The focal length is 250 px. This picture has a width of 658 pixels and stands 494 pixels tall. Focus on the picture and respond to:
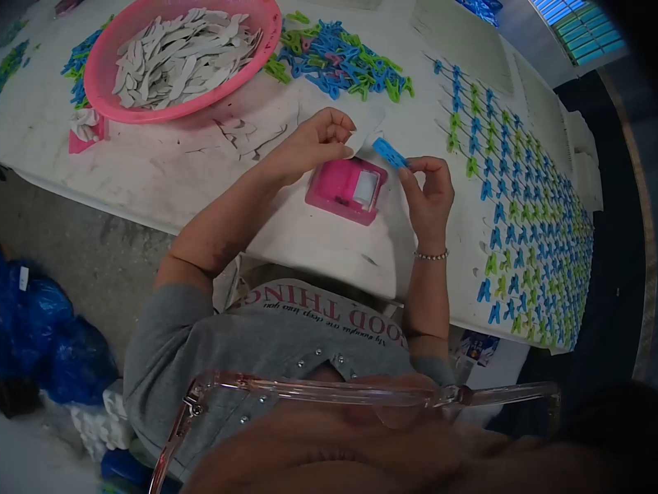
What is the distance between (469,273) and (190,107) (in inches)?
23.20

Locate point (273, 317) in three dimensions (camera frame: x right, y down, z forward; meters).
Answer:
(-0.058, 0.075, 0.256)

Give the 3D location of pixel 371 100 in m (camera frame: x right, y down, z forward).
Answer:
(0.093, -0.291, 0.441)

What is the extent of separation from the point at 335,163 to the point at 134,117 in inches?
12.24

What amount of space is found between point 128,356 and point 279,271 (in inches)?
15.89

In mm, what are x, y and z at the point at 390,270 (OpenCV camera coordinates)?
(109, 41, 438)

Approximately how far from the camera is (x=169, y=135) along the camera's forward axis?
344 mm

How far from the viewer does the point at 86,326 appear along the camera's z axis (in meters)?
0.932

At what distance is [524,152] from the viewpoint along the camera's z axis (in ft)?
1.822

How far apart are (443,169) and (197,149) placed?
37.5cm

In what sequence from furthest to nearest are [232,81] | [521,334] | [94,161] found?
[521,334], [94,161], [232,81]

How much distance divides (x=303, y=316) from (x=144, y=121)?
0.331 meters

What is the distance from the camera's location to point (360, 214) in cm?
39.6

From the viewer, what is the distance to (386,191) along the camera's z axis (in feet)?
1.427

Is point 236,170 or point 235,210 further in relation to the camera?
point 236,170

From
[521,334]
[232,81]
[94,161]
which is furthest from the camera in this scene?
[521,334]

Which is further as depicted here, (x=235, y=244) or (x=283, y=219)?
(x=283, y=219)

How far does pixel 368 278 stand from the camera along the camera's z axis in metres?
0.429

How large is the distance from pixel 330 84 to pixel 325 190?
220 mm

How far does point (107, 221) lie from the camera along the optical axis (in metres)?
0.968

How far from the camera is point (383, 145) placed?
0.977 feet

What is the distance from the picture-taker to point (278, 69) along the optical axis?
376 millimetres

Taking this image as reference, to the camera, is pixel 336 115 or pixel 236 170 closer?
pixel 336 115
